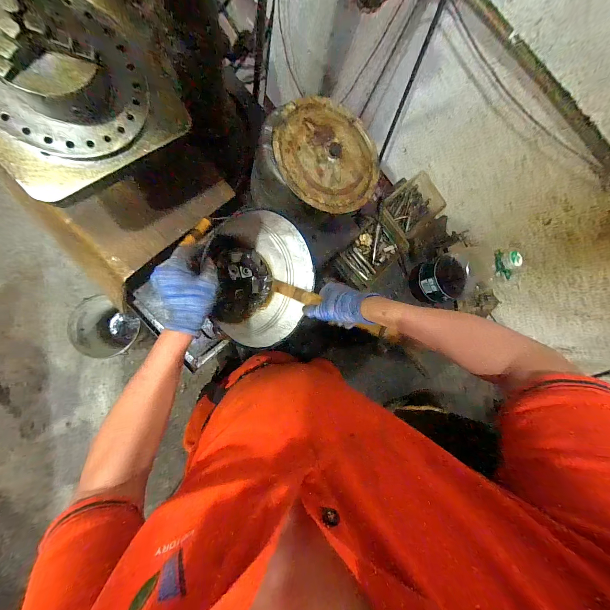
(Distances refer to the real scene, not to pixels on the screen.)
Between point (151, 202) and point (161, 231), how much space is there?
67 mm

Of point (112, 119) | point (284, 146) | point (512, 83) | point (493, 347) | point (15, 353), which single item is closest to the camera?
point (493, 347)

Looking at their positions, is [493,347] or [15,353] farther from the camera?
[15,353]

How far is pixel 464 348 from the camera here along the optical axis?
318 millimetres

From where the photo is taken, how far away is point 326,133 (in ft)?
1.846

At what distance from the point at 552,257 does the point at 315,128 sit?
40.68 inches

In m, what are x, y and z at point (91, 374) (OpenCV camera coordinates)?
(-0.987, 0.323, 1.188)

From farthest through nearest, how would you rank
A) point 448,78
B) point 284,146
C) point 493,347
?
point 448,78
point 284,146
point 493,347

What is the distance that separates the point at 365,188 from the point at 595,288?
1.003 m

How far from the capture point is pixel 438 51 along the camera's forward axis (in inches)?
32.79

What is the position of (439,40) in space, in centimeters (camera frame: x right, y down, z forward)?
(42.2, -83.3, 80.9)

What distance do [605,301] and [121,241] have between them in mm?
1556

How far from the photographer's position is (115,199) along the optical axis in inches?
21.97

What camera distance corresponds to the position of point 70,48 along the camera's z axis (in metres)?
0.312

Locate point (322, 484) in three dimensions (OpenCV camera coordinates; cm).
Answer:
(1.3, 13.6, 19.4)

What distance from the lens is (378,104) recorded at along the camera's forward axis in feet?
3.494

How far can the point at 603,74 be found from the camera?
0.619 m

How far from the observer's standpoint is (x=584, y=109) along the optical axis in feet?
2.209

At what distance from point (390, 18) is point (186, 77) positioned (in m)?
0.662

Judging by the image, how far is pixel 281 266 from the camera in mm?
586

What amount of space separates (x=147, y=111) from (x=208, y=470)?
0.514m

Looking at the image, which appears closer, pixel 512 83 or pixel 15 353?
pixel 512 83
